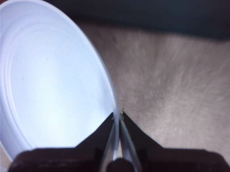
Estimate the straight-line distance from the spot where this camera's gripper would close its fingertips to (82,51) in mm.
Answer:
69

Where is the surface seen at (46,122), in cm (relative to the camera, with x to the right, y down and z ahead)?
(-8.3, 4.3, 18.9)

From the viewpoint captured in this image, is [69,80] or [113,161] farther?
[69,80]

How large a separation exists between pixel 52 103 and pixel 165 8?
170 mm

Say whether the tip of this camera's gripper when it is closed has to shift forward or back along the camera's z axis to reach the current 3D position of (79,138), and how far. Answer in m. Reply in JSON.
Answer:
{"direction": "forward", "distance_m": 0.046}

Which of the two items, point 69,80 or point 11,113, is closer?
point 69,80

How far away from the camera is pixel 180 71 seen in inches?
7.73

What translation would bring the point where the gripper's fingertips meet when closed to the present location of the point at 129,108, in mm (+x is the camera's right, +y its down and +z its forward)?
(15, 1, 94)

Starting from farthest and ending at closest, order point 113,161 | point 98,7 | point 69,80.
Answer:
1. point 98,7
2. point 69,80
3. point 113,161

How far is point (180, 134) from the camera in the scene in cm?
20.1

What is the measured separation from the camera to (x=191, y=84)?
194mm

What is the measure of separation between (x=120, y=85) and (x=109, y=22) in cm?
8.4

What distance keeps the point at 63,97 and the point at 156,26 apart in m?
0.136

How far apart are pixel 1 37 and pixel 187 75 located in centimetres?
21.2

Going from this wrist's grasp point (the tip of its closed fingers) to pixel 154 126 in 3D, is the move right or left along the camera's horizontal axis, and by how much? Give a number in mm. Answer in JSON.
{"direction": "right", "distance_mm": 46}

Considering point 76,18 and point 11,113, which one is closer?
point 11,113

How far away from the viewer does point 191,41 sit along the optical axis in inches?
7.49

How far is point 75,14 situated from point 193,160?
22.6 cm

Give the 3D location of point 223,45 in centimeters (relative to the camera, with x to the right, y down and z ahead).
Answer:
(11.8, -4.5, 18.2)

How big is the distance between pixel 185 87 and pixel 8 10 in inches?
7.95

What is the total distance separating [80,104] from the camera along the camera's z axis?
0.163 metres

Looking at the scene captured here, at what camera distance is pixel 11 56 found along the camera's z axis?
0.597ft

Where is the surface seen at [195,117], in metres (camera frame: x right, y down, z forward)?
(0.093, 0.039, 0.196)

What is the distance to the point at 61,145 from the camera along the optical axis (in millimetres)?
181

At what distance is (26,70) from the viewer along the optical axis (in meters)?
0.182

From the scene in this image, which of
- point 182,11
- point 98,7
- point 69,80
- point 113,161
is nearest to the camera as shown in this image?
point 113,161

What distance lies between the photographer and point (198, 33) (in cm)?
18.4
